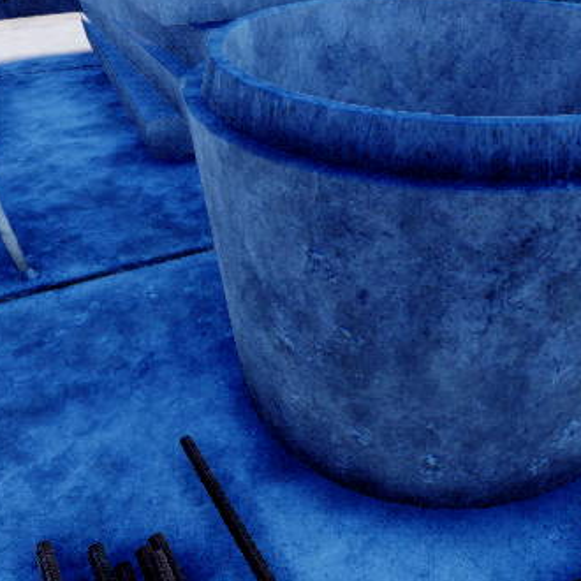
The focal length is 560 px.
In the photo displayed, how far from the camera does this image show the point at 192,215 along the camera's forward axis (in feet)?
11.7

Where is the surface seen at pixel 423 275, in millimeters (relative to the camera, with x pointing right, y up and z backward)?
(315, 35, -1272)

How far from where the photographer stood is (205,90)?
1661mm

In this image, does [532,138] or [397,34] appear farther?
[397,34]

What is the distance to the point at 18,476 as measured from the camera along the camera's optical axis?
2146 mm

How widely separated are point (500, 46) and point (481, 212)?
1565 millimetres

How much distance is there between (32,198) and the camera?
12.9 ft

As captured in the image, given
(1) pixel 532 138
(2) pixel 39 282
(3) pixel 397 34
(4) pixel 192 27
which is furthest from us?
(4) pixel 192 27

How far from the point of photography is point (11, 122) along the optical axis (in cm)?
510

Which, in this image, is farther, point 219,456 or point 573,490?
point 219,456

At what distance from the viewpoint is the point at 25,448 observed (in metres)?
2.25

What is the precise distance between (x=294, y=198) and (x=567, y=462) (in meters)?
1.24

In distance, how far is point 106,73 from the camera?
6.06m

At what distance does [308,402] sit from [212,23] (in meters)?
2.88

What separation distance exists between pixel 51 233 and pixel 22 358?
1.09m

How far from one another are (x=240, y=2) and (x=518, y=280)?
3.24 meters

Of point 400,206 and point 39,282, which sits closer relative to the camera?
point 400,206

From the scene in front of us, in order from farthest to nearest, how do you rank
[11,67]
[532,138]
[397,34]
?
[11,67]
[397,34]
[532,138]

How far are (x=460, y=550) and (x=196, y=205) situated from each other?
2649 mm

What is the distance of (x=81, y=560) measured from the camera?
6.07 feet

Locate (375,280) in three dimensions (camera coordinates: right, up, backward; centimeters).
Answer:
(21, 2, -133)

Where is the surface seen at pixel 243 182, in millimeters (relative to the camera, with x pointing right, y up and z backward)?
(-100, 268, -1450)

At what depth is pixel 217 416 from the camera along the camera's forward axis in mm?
2249
